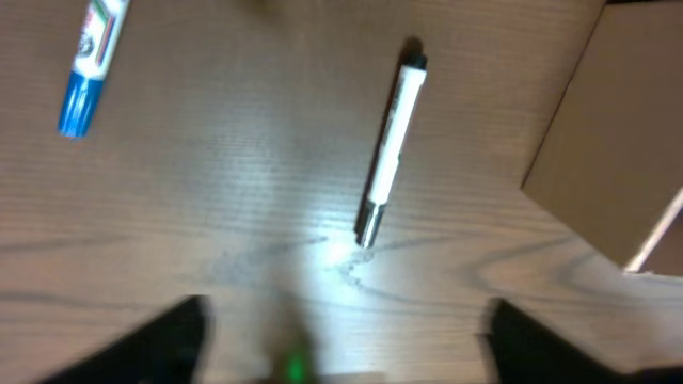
If the image centre were the origin and the x-axis pointed left, would the blue marker at (105, 15)'s x value be negative or positive? Positive
Someone behind the camera is looking at the whiteboard marker at (413, 68). Which way should they turn their head to see the blue marker at (105, 15), left or right? Left
